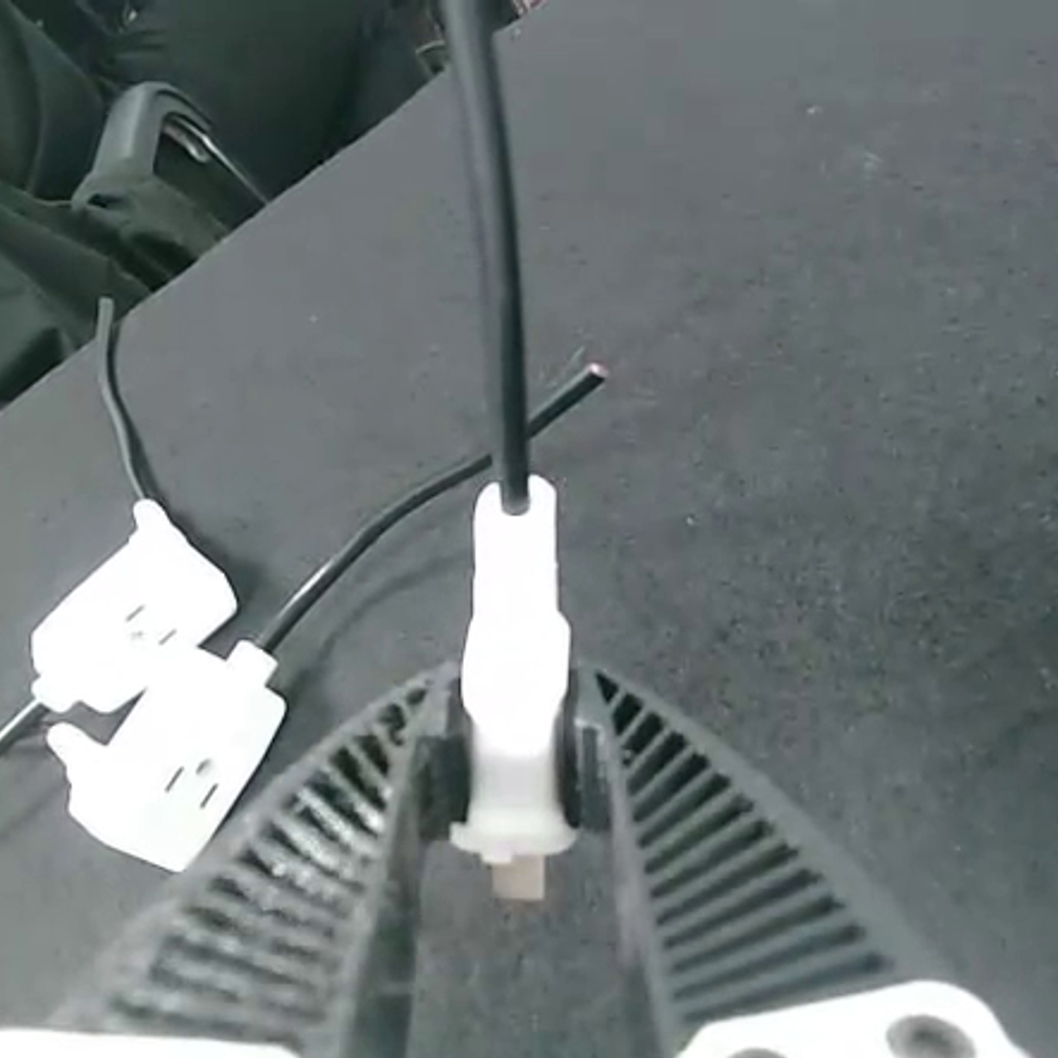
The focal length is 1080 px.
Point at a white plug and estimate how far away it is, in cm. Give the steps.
Position in the image: (154, 789)
Endpoints: (96, 837), (214, 655)
Size in pixels = sqrt((214 - 96)**2 + (837 - 655)**2) = 217 px
Real size ~ 5.0 cm
Depth = focal length * real size / size in pixels = 1080 * 5.0 / 217 = 24.9 cm
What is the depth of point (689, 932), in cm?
8.9
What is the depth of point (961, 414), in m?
0.224
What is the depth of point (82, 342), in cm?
49.2
